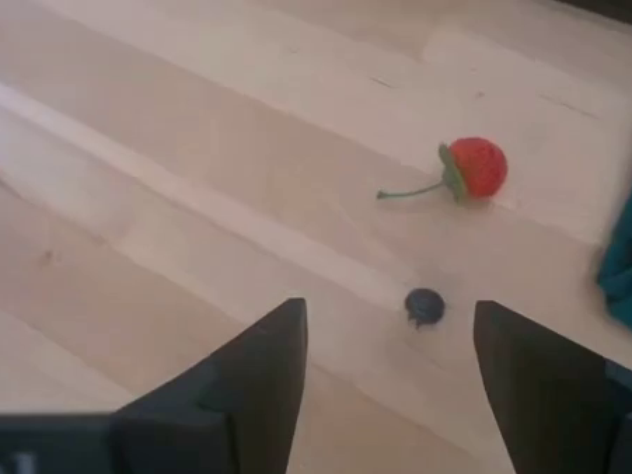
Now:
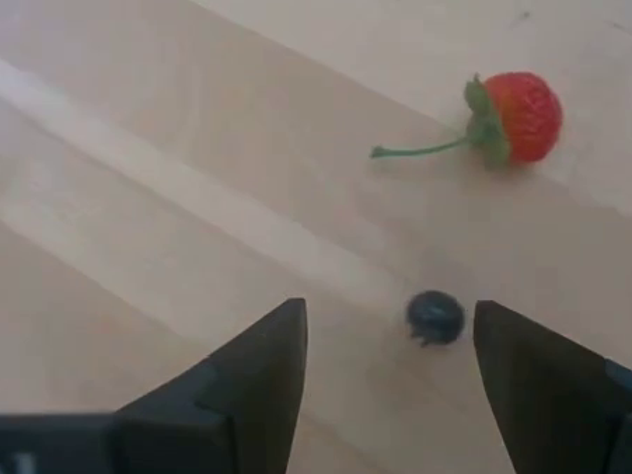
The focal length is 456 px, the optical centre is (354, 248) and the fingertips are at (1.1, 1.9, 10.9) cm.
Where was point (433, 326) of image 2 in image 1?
[423, 312]
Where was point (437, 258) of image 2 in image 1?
[426, 266]
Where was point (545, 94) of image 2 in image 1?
[490, 151]
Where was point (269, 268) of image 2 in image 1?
[309, 278]
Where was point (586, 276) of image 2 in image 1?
[530, 272]
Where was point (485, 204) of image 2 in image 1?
[460, 226]
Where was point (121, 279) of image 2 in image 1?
[210, 291]
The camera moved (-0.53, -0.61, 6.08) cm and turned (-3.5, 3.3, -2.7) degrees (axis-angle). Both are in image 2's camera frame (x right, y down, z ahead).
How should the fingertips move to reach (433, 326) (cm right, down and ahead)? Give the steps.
In image 1: (423, 312)
Lens distortion: small
With the camera's turn undone = (423, 312) rotated by (3.5, -3.3, 2.7) degrees = (394, 286)
Shift in y = 286 - 326 = -40 px
Pixels from centre = 286 - 248 = 38 px
Depth = (focal length * move down - pixels from centre * move ahead) / shift = (456 * (-0.61) - 38 * 6.08) / (-40) = (-278.16 - 231.04) / (-40) = -509.2 / (-40) = 12.7 cm
Right of the camera = (x - centre x) * depth / focal length = (433 - 354) * 12.7 / 456 = 2.2 cm
Down from the camera = (y - centre y) * depth / focal length = (326 - 248) * 12.7 / 456 = 2.2 cm
From the fingertips = (right, down, depth) - fingertips = (2.2, 2.2, 12.7) - (1.1, 1.9, 10.9) = (1.1, 0.3, 1.8) cm
Would closing now pinch that exact spot? no
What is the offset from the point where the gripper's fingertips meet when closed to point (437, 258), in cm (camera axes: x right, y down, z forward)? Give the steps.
In image 1: (426, 266)
Lens distortion: small
With the camera's turn undone = (426, 266) rotated by (3.5, -3.3, 2.7) degrees = (399, 241)
Shift in x = 399 - 437 = -38 px
Pixels from centre = 399 - 354 = 45 px
Depth = (focal length * move right - pixels from centre * move ahead) / shift = (456 * (-0.53) - 45 * 6.08) / (-38) = (-241.68 - 273.6) / (-38) = -515.28 / (-38) = 13.6 cm
Right of the camera = (x - centre x) * depth / focal length = (437 - 354) * 13.6 / 456 = 2.5 cm
Down from the camera = (y - centre y) * depth / focal length = (258 - 248) * 13.6 / 456 = 0.3 cm
From the fingertips = (right, down, depth) - fingertips = (2.5, 0.3, 13.6) - (1.1, 1.9, 10.9) = (1.4, -1.6, 2.7) cm
Would closing now pinch that exact spot? no
